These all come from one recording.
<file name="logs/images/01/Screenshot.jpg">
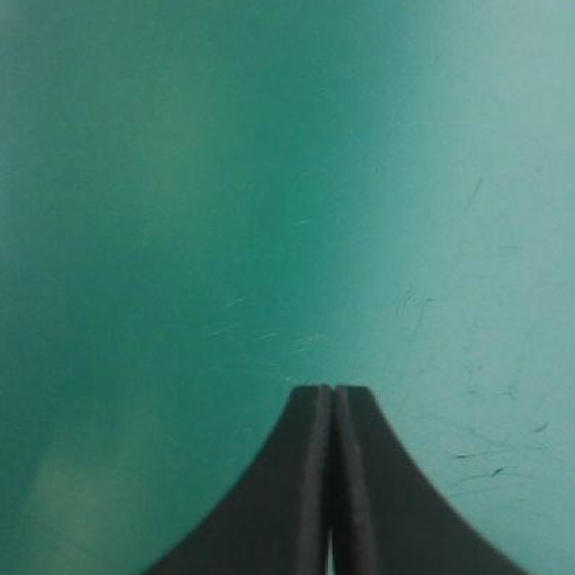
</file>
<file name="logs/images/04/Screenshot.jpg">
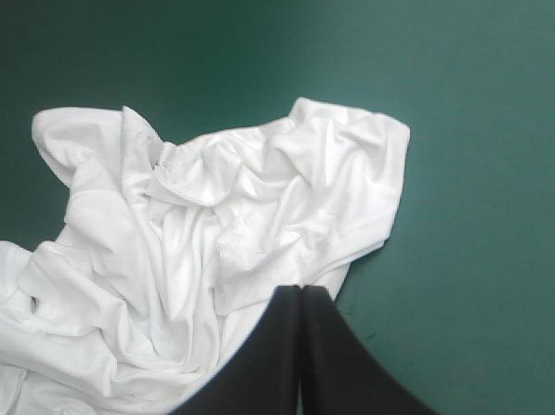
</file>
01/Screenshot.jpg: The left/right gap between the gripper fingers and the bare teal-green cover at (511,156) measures 11.5 centimetres right.
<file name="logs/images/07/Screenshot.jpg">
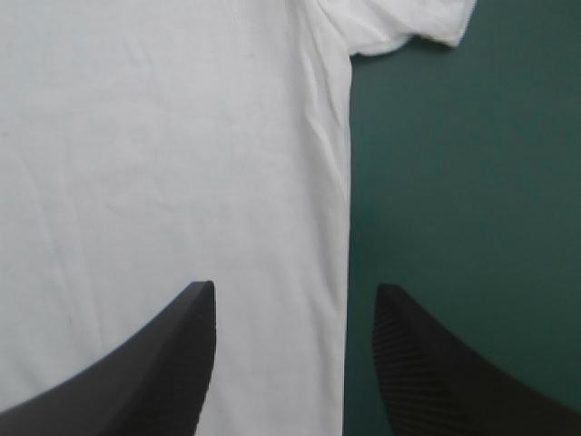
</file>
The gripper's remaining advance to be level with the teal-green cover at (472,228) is 11.9 centimetres.
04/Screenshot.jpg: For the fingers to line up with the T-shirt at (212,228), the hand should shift 7.5 centimetres left.
